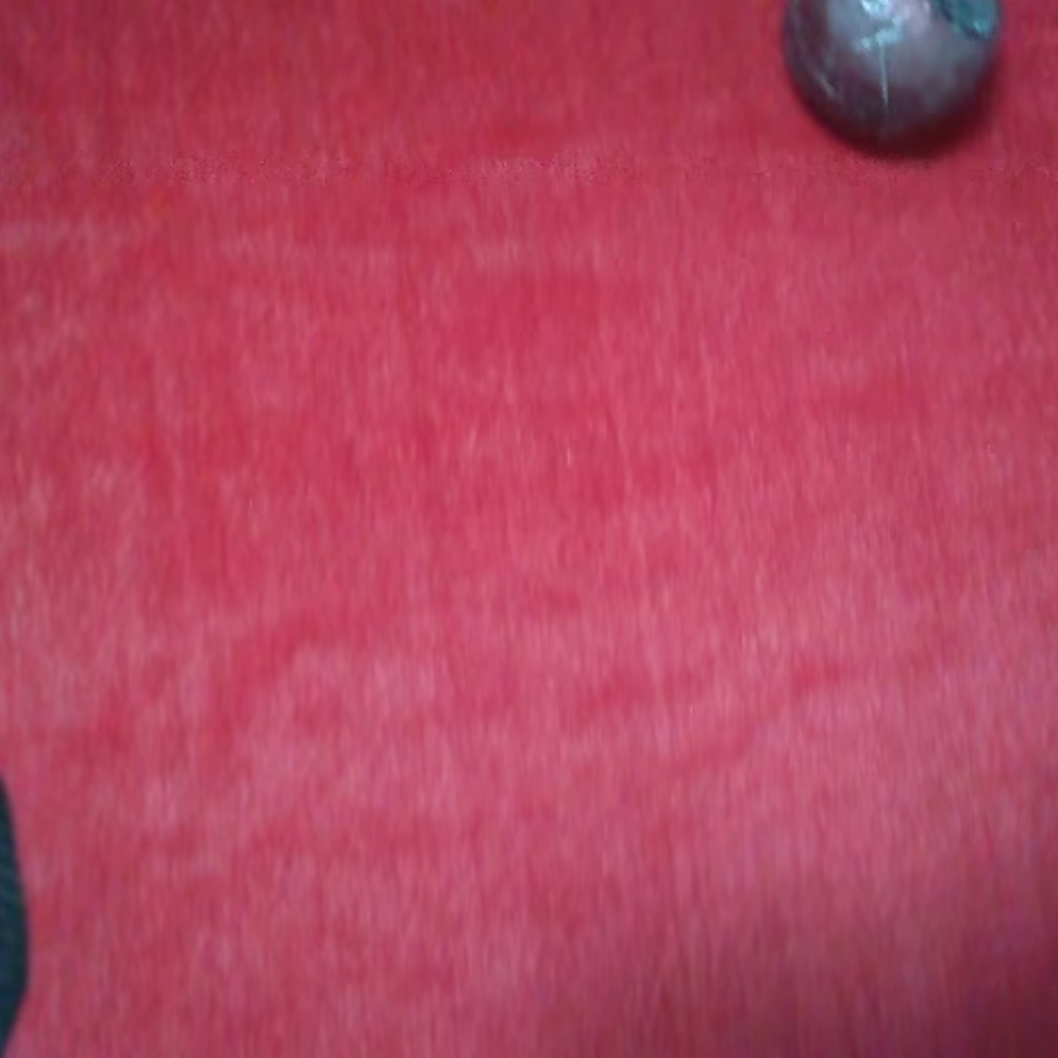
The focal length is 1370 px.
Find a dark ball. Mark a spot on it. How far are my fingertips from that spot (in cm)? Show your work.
Where the fingertips would meet: pixel (583, 856), depth ≈ 12.4 cm
Dark ball: pixel (888, 48), depth ≈ 37.3 cm
Forward = object depth - fingertip depth = 37.3 - 12.4 = 24.9 cm
Right of the fingertips ≈ 8.9 cm
Down from the fingertips ≈ -15.7 cm
Total distance = √(forward² + right² + down²) = √(24.9² + 8.9² + (-15.7)²) = 30.8 cm
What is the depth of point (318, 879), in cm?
38.1
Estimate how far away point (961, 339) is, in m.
0.417
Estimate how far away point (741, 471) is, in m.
0.405
